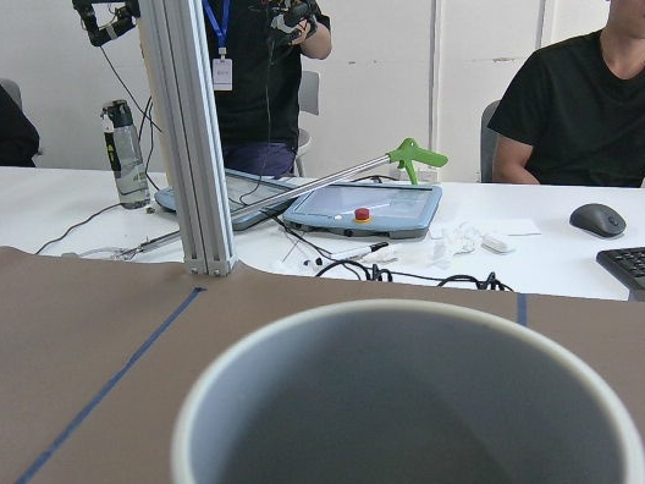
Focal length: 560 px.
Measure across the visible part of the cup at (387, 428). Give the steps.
Actual size ~ 8.1 cm
Opposite edges: (175, 428), (634, 428)
Apparent size = 634 - 175 = 459 px
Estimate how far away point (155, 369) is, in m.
0.589
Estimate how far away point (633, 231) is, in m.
1.067
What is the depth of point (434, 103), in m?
2.484
